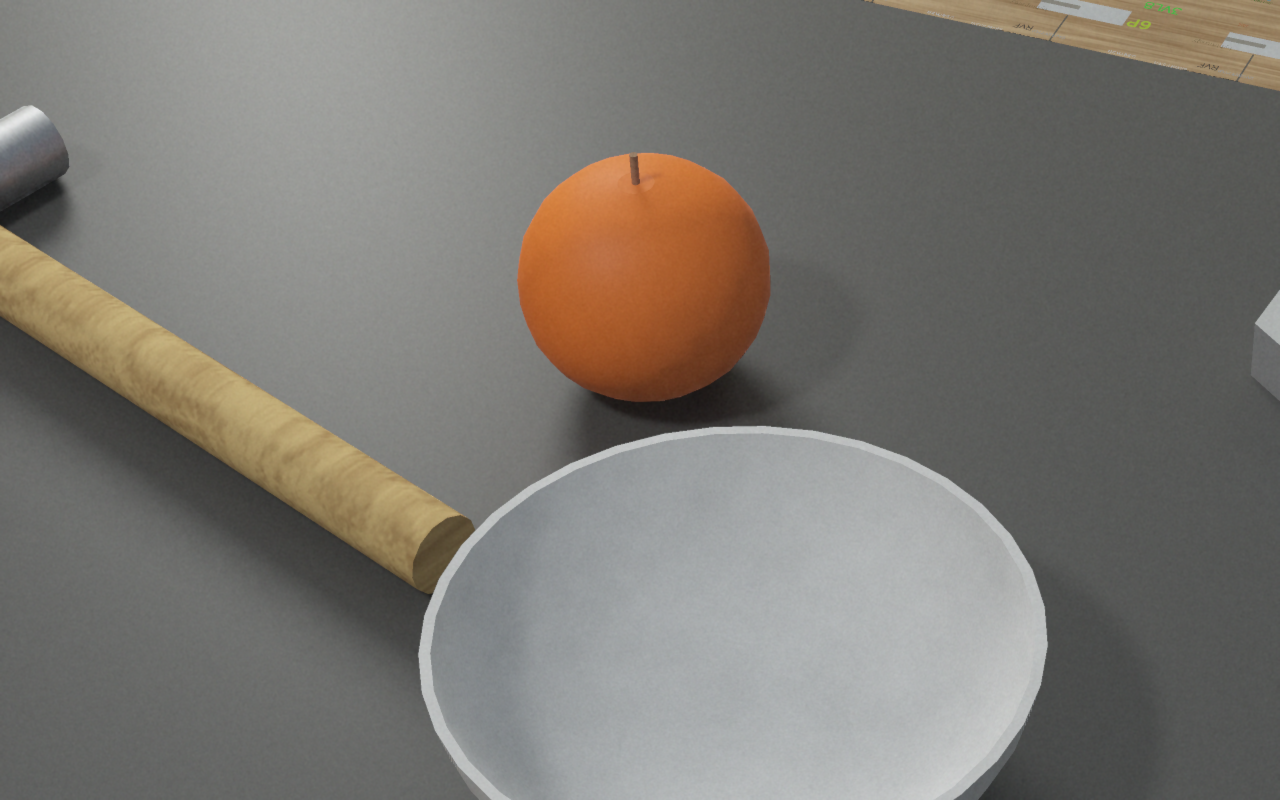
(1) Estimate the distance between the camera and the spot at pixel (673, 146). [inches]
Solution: 39.2
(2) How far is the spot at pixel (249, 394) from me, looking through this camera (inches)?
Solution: 34.3
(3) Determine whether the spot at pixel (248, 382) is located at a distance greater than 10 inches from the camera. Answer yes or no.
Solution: Yes
